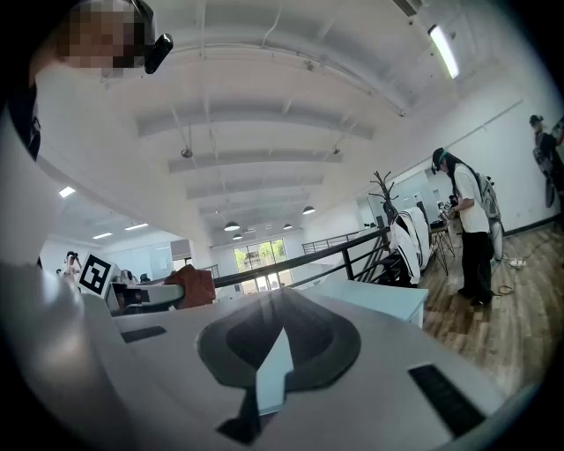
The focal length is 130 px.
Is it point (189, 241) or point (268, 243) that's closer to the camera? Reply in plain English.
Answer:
It's point (189, 241).
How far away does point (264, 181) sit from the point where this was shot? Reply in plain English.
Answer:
It's 16.0 feet away.
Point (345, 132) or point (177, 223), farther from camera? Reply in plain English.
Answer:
Point (177, 223) is more distant.
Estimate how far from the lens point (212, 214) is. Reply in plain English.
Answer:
I'd estimate 17.8 feet.
